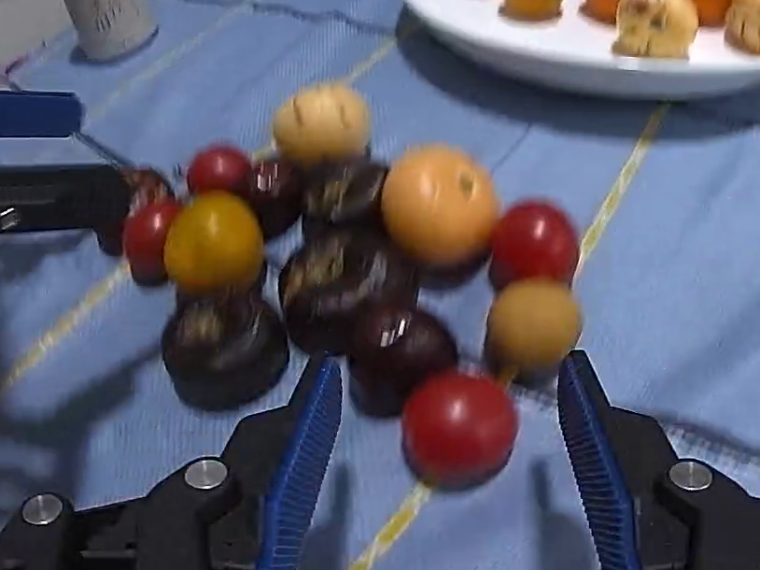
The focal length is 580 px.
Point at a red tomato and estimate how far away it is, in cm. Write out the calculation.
Pixel: (456, 420)
Opposite edges: (402, 429), (516, 429)
Apparent size = 516 − 402 = 114 px
Actual size ≈ 3.0 cm
Depth = focal length × actual size / apparent size = 580 × 3.0 / 114 = 15.3 cm
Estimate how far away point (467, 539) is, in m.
0.14
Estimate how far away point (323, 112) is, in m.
0.22
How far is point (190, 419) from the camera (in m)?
0.17
